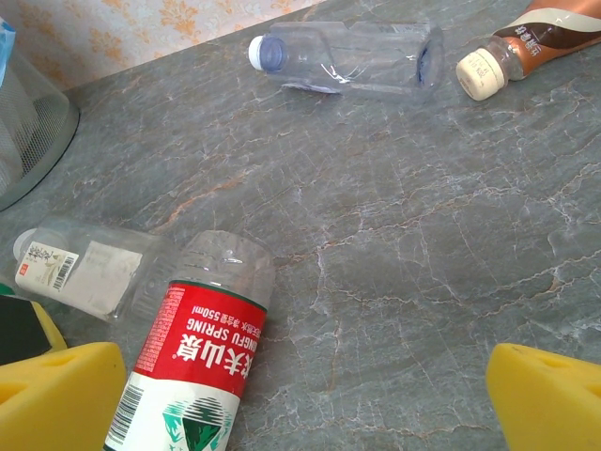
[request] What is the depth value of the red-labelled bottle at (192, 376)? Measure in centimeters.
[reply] About 19 cm
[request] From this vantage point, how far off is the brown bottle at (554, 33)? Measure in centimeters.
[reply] About 23 cm
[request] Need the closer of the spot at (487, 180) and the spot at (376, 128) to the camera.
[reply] The spot at (487, 180)
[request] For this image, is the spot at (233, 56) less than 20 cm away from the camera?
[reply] No
